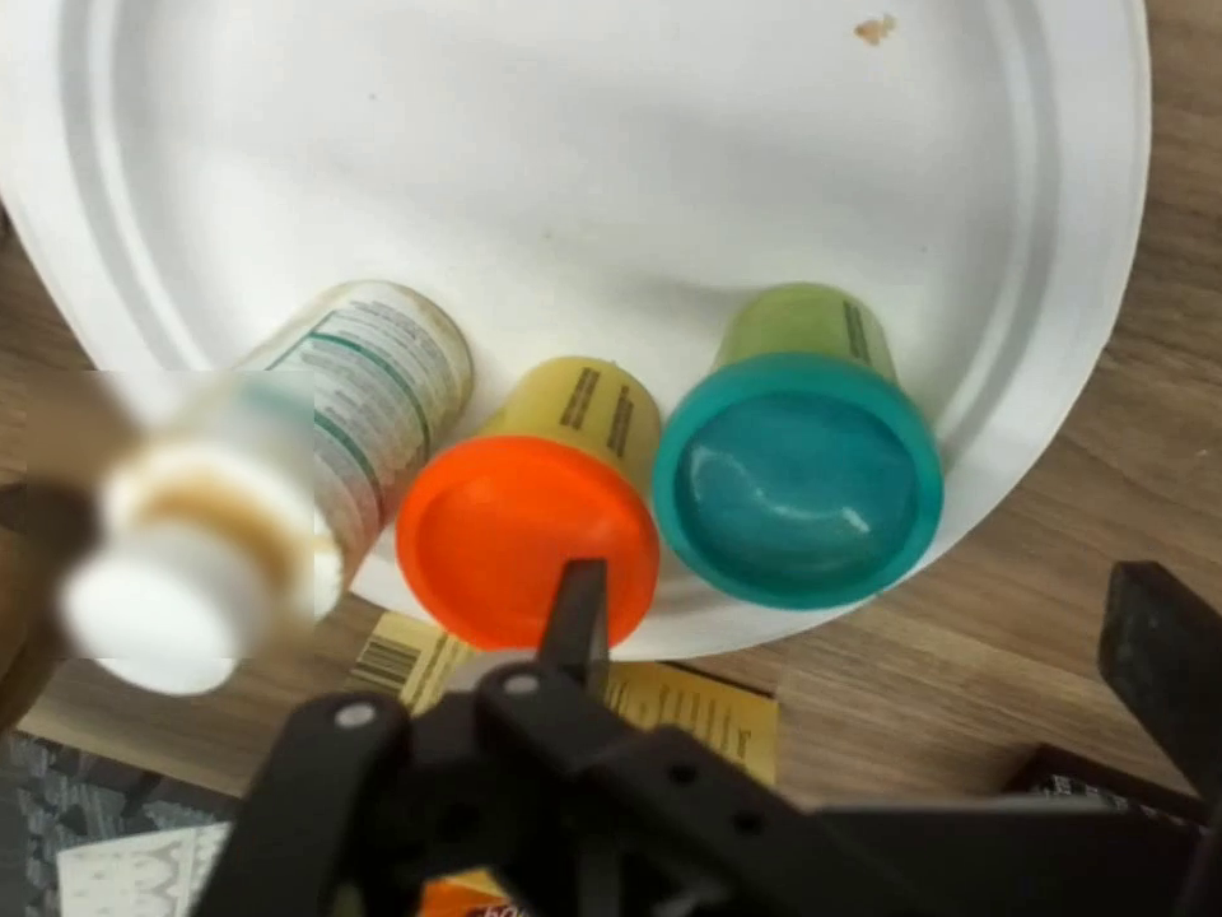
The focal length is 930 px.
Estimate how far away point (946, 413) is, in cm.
19.5
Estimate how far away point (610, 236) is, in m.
0.196
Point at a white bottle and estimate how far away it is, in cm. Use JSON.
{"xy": [252, 501], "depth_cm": 14.6}
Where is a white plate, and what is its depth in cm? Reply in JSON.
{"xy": [592, 163], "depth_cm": 18.8}
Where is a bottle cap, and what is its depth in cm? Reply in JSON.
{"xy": [167, 596], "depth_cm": 13.1}
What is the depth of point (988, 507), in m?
0.200
